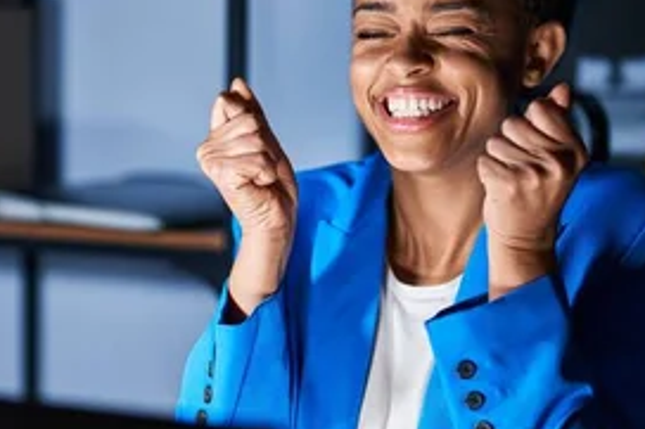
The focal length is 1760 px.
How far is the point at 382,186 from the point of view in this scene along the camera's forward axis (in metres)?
1.75

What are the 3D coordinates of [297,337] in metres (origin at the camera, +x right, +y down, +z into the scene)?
(-0.02, 0.12, 1.65)

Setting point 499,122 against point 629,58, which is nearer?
point 499,122

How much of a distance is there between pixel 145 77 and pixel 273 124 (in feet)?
0.76

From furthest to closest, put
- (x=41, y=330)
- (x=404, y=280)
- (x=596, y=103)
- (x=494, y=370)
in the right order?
(x=41, y=330), (x=596, y=103), (x=404, y=280), (x=494, y=370)

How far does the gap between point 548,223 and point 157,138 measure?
1.30 meters

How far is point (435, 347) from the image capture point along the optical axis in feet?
4.78

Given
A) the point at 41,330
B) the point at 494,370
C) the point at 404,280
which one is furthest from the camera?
the point at 41,330

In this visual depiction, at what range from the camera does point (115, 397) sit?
2.76 m

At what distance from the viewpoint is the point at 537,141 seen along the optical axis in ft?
4.90

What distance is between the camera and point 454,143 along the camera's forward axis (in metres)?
1.68

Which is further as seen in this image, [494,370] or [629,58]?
[629,58]

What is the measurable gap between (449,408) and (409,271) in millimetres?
261

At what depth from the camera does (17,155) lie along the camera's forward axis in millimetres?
2642

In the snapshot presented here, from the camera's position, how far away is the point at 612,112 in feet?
7.92

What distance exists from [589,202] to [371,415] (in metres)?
0.28

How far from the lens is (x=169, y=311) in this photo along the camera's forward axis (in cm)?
273

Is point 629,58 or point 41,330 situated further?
point 41,330

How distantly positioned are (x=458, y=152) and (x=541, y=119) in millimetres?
192

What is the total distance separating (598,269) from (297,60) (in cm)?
110

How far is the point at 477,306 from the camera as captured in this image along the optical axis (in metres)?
1.46

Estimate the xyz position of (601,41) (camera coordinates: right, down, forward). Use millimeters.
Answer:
(374, -232, 2412)

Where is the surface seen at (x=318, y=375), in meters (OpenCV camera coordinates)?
(0.00, 0.15, 1.62)
